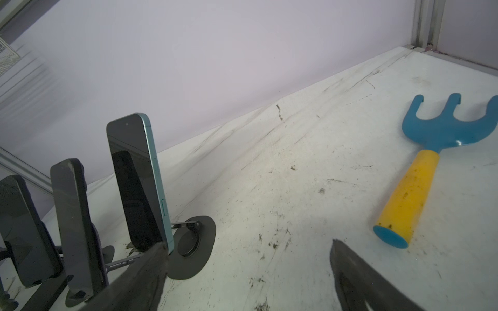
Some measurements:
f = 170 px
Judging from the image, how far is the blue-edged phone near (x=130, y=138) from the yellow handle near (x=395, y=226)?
Close to 26.3 cm.

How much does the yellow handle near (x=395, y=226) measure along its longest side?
10.3 cm, roughly.

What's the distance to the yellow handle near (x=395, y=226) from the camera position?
Roughly 14.8 cm.

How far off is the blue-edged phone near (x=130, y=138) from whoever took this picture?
18.7 cm or so.

